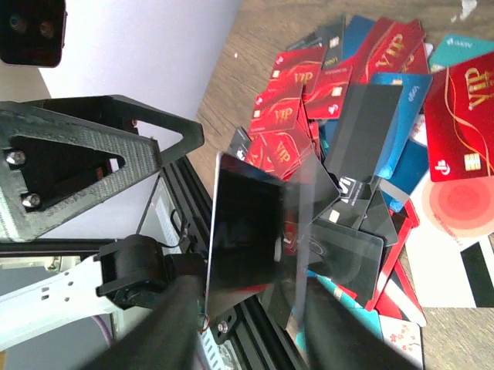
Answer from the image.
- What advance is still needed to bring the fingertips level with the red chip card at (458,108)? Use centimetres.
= 14.7
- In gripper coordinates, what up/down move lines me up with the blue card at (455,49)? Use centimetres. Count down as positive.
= -6.9
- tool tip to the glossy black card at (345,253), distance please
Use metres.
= 0.198
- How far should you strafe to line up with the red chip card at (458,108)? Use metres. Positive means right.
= 0.149
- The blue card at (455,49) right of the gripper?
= yes
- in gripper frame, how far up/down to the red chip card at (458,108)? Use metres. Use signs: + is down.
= -0.031
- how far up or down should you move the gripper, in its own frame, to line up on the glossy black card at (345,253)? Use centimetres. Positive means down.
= 9.9
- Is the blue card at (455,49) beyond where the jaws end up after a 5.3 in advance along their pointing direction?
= yes
